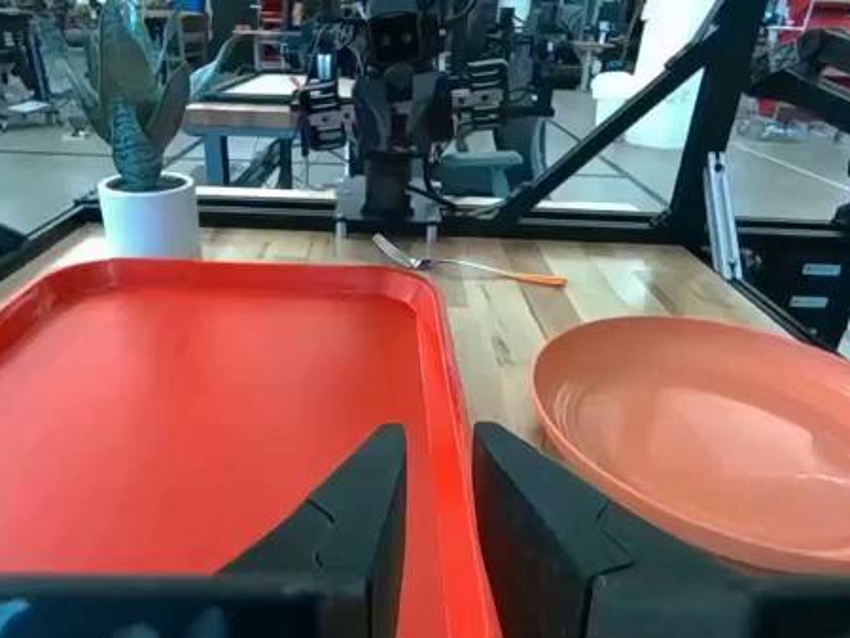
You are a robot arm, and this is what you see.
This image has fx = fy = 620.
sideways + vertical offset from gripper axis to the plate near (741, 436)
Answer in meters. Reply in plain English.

The alignment correction needed for the plate near (741, 436) in the gripper's own frame is 0.218 m to the right and 0.136 m down.

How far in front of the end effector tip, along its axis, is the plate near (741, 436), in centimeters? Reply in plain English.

The forward offset of the plate near (741, 436) from the gripper's fingertips along the tool axis is 25.9 cm.

